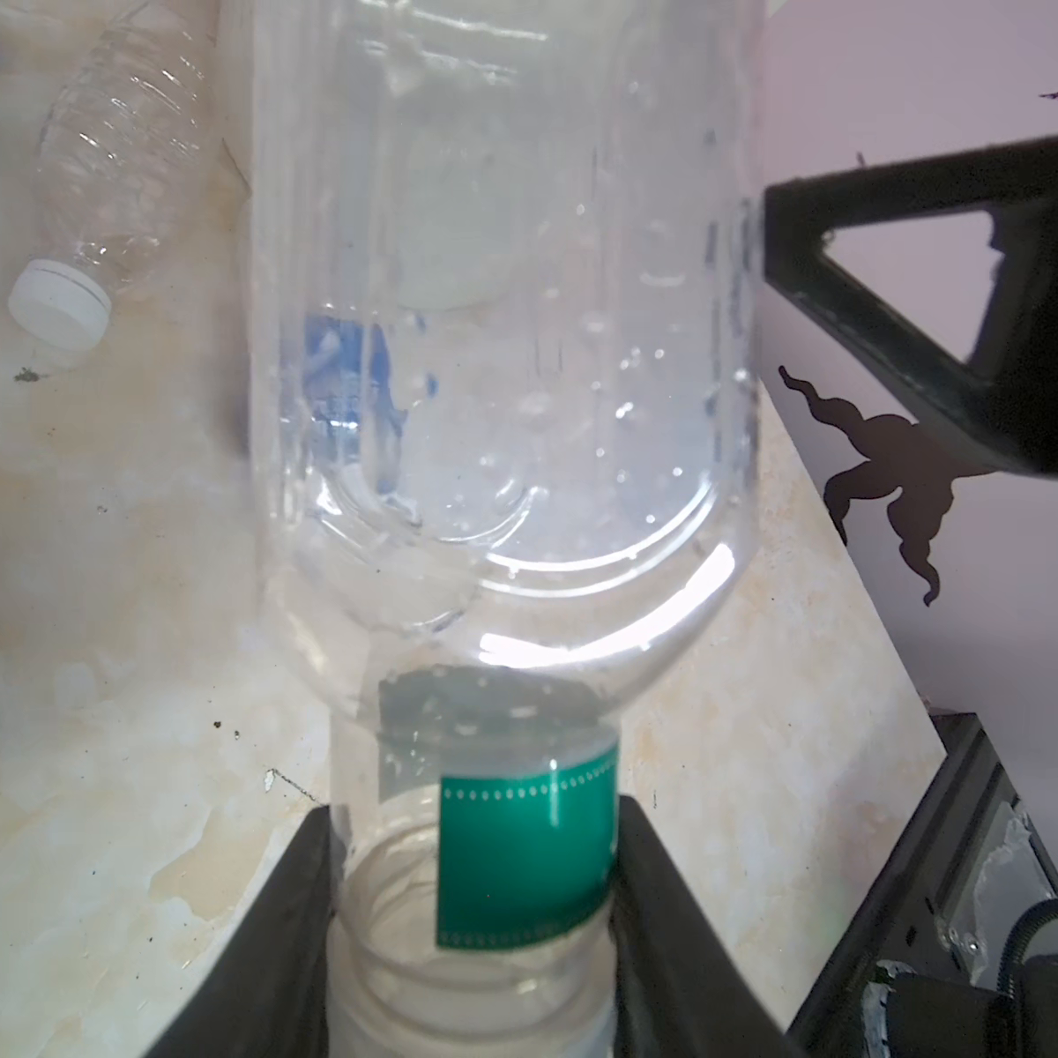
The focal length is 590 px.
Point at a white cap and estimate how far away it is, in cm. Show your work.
Pixel: (56, 302)
Opposite edges: (44, 341), (77, 269)
Apparent size = √((77 - 44)² + (341 - 269)²) = 79 px
Real size ≈ 3.1 cm
Distance = focal length · real size / apparent size = 590 · 3.1 / 79 = 23.2 cm
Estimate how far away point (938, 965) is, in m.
0.390
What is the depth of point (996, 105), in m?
0.463
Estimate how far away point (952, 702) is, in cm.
57.0
